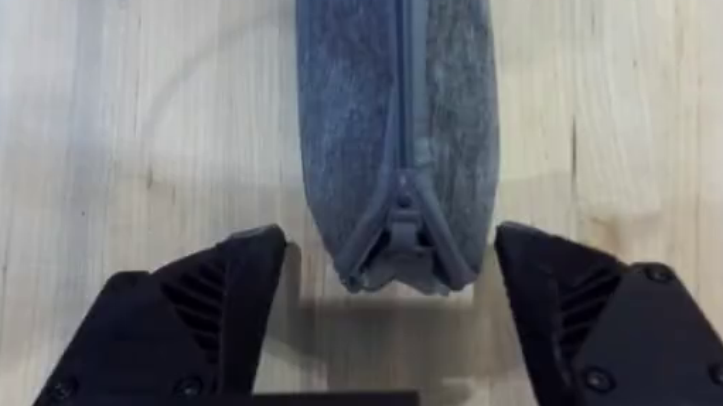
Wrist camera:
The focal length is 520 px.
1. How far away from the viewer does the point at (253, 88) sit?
The camera depth at the point at (253, 88) is 260 mm.
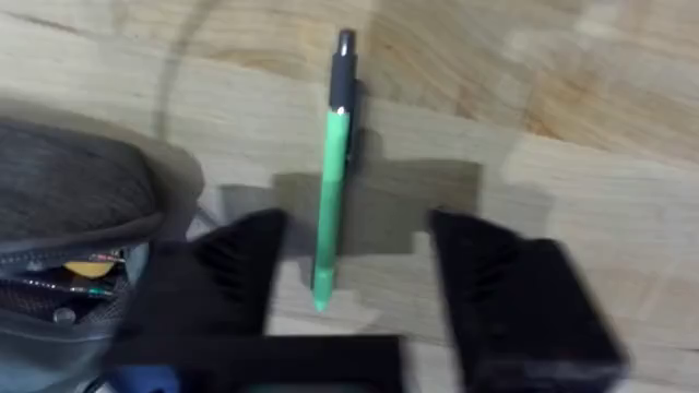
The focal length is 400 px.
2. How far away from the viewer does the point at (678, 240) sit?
The camera depth at the point at (678, 240) is 209 mm.
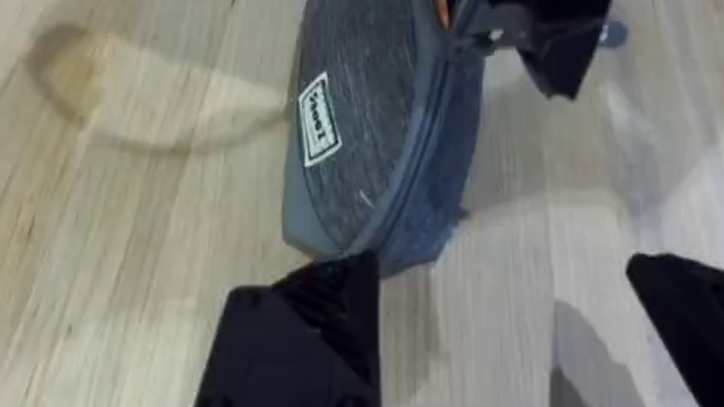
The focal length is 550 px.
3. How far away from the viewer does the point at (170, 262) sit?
The camera depth at the point at (170, 262) is 239 mm.
